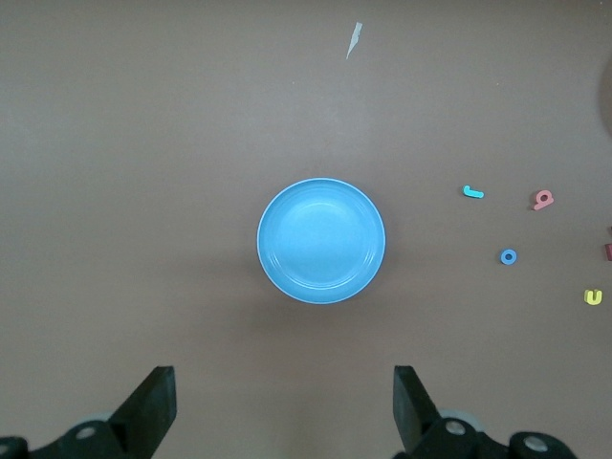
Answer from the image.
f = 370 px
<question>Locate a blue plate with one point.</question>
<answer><322, 241></answer>
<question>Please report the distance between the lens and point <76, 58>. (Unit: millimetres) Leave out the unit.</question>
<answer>556</answer>
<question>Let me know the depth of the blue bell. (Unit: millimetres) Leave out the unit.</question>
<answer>not in this picture</answer>
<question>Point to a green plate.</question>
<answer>not in the image</answer>
